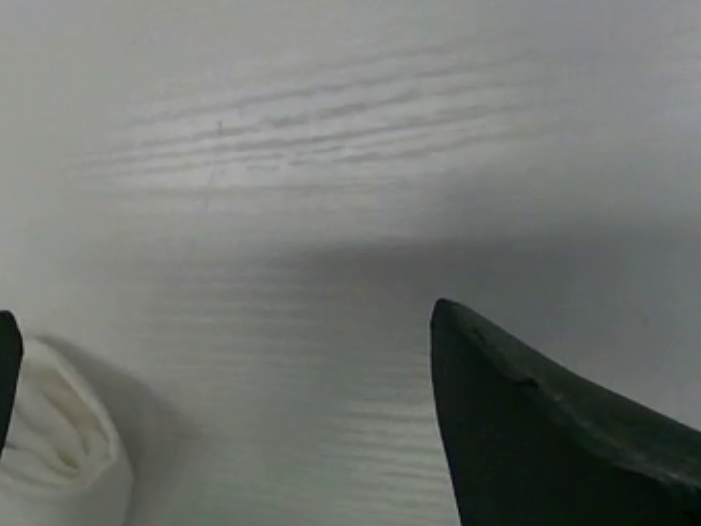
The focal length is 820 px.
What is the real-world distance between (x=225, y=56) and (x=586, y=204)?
0.302 ft

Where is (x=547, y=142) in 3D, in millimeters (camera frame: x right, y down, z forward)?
(42, -26, 180)

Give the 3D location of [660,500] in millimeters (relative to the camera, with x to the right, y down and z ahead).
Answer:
(25, 19, 71)

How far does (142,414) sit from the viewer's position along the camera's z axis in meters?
0.22

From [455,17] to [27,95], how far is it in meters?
0.12

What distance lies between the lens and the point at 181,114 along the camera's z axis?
8.08 inches

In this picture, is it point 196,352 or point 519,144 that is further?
point 196,352

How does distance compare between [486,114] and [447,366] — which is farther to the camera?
[486,114]

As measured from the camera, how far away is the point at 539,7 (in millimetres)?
176

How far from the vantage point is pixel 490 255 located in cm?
18.8

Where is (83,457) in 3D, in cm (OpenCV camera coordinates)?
(-7.1, 5.1, 21.0)

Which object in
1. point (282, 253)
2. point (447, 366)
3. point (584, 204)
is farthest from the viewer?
point (282, 253)

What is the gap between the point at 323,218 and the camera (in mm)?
198

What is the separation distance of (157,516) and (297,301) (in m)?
0.08

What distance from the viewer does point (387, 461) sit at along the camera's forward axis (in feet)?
0.67

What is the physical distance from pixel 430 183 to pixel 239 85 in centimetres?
5.4

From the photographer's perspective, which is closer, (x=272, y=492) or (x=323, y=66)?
(x=323, y=66)

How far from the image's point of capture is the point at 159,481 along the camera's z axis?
0.22 meters

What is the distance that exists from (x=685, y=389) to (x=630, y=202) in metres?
0.04

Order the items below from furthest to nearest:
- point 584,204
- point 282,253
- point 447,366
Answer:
point 282,253, point 584,204, point 447,366

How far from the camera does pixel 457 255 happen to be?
0.19 metres

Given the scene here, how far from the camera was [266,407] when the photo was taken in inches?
8.30

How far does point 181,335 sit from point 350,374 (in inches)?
1.85
